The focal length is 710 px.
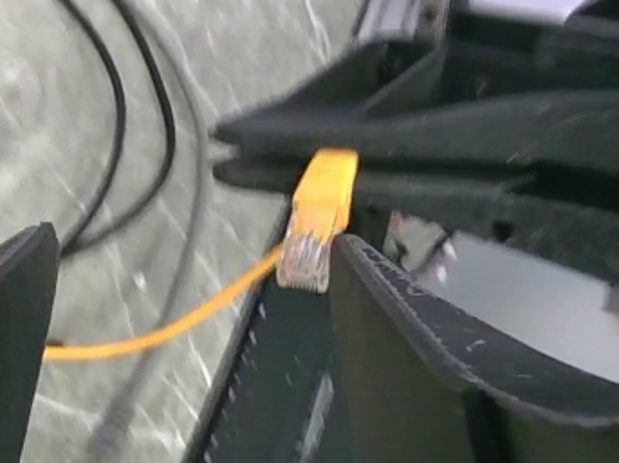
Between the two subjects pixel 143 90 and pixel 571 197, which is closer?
pixel 571 197

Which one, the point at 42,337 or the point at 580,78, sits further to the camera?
the point at 580,78

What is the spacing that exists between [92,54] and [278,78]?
16.7 cm

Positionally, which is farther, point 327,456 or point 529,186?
point 327,456

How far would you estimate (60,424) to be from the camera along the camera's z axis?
0.37 meters

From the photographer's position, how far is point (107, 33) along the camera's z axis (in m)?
0.47

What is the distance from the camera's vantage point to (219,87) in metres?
0.53

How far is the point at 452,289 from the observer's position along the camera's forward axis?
2.036ft

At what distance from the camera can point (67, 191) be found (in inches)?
16.35

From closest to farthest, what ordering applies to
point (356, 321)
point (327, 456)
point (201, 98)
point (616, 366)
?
point (356, 321) → point (327, 456) → point (201, 98) → point (616, 366)

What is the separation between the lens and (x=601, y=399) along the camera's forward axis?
6.9 centimetres

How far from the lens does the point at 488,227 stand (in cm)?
20.6

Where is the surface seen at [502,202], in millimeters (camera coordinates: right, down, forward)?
(52, -8, 201)

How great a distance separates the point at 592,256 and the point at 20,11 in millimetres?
380

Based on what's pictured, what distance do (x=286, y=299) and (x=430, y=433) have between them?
413 mm

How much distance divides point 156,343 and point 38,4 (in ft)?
0.77

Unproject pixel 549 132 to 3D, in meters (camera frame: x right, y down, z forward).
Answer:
(0.062, -0.026, 0.192)

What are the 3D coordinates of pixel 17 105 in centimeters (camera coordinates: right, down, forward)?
(-17.9, -7.7, 41.0)

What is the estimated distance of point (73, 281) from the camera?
401 millimetres

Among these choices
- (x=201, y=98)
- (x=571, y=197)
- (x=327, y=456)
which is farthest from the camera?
(x=201, y=98)

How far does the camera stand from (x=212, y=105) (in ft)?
1.69

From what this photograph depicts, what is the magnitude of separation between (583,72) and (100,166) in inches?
12.28

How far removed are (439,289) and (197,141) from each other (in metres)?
0.24
